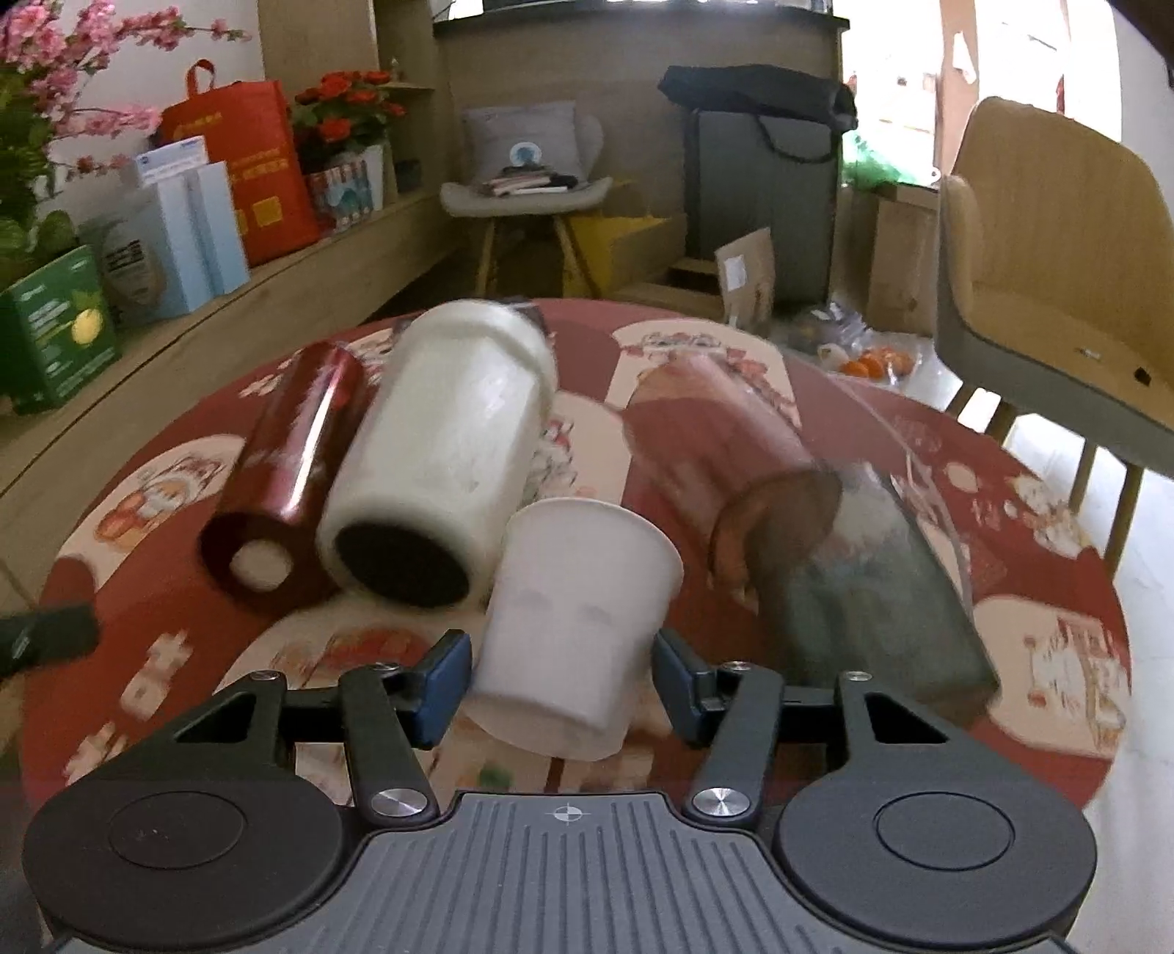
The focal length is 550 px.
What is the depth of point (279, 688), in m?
0.082
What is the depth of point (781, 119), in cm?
115.0
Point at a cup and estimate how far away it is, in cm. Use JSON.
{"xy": [588, 577], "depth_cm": 13.7}
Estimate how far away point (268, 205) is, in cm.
83.5
